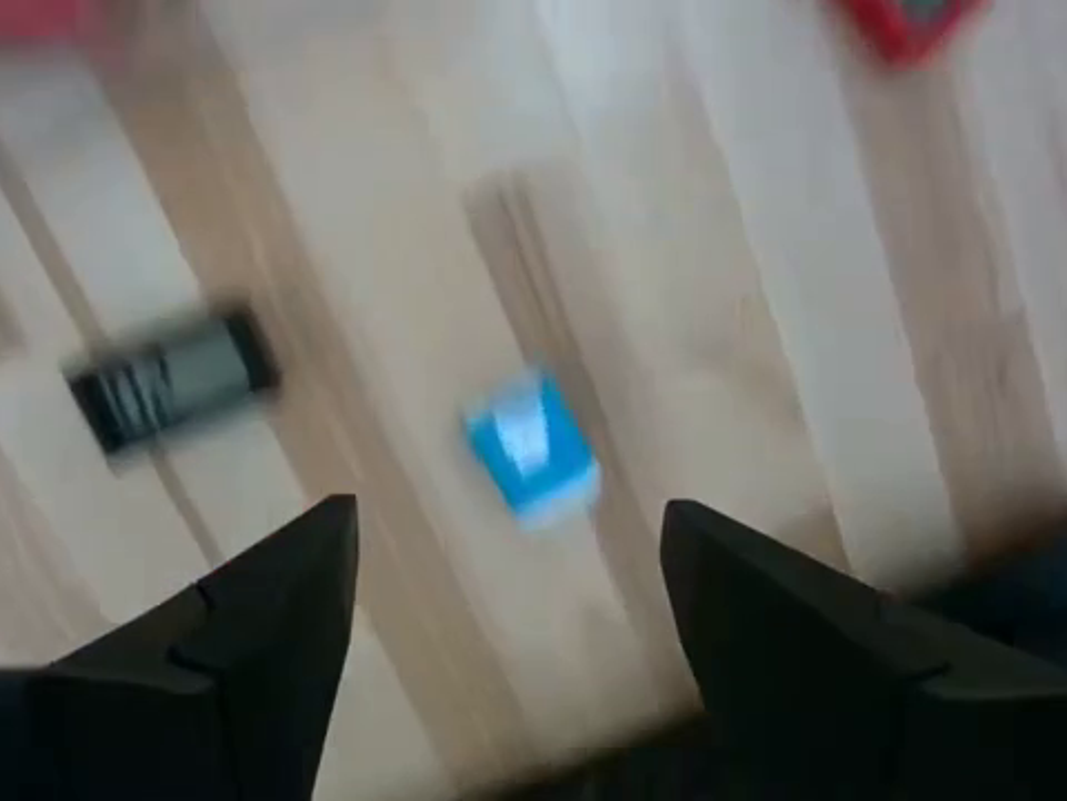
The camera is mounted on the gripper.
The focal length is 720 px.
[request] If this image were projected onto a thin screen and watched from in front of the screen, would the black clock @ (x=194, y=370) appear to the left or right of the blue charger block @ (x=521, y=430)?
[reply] Left
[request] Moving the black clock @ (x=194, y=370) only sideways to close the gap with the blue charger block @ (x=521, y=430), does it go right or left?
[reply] Right
